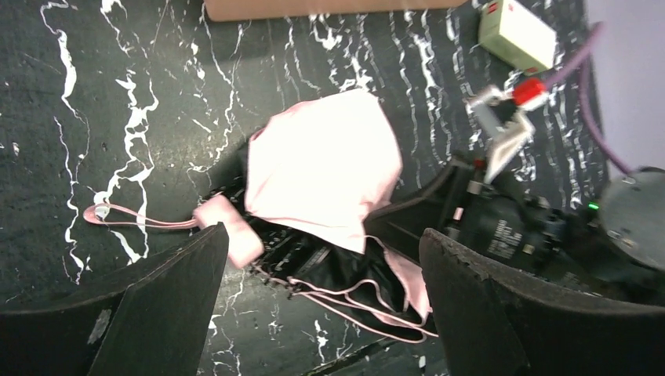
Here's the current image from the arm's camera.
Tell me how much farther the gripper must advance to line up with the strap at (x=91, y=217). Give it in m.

0.061 metres.

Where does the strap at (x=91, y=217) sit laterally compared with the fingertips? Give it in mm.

171 millimetres left.

